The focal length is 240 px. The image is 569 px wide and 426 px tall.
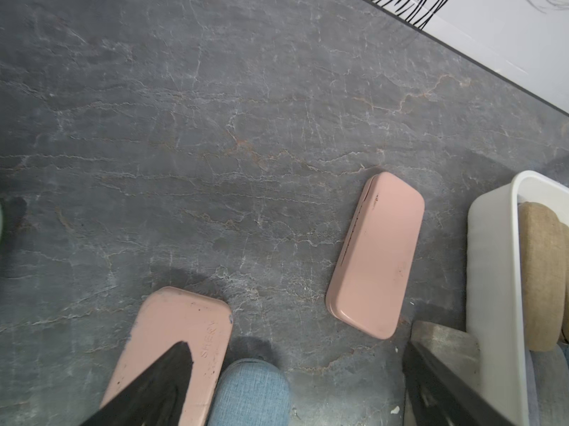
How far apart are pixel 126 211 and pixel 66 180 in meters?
0.050

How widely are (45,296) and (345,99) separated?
1.149ft

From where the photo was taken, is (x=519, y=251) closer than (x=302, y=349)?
No

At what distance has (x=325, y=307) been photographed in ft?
0.804

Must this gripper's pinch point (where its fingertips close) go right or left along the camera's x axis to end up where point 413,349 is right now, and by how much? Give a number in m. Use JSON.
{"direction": "right", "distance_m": 0.041}

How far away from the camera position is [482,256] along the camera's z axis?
0.910ft

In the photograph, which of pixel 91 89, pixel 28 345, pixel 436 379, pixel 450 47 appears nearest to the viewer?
pixel 436 379

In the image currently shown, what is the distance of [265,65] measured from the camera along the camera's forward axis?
29.0 centimetres

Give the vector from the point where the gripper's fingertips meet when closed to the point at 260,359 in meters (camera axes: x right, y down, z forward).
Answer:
(-0.026, 0.067, 0.111)

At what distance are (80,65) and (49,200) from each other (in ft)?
0.398

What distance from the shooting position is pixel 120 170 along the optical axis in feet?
0.730

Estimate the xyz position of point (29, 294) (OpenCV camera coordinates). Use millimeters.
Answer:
(-187, 57, 188)

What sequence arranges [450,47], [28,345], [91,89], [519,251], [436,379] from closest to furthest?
1. [436,379]
2. [28,345]
3. [91,89]
4. [519,251]
5. [450,47]

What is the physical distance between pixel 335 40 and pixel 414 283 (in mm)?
322

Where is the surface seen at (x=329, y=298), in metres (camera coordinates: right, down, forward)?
(0.046, 0.080, 0.235)

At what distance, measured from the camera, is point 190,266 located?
0.220 m

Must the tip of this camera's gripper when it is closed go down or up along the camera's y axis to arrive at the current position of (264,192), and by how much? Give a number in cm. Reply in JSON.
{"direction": "up", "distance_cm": 7.2}

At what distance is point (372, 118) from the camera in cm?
31.9

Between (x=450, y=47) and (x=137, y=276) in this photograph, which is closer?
(x=137, y=276)

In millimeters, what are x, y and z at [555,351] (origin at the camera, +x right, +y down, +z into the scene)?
(328, 157, 266)

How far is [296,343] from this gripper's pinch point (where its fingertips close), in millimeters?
151

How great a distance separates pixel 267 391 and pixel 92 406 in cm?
12.8

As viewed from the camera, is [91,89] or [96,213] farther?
[91,89]

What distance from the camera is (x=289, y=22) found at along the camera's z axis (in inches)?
12.40

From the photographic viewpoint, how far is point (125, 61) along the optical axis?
9.67 inches

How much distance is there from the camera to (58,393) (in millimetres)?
179

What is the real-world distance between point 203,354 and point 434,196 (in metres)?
0.326
